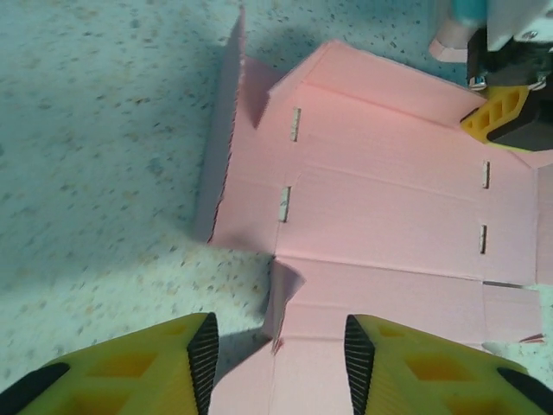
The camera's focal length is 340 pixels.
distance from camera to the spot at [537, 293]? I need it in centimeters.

About 24 centimeters.

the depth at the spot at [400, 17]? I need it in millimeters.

Looks like 218 millimeters.

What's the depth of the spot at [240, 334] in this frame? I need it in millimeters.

Roughly 171 millimeters.

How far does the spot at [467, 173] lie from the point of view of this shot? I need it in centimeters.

It's 23 centimeters away.

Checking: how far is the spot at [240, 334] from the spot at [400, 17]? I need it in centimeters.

About 22 centimeters apart.

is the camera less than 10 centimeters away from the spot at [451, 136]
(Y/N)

N.

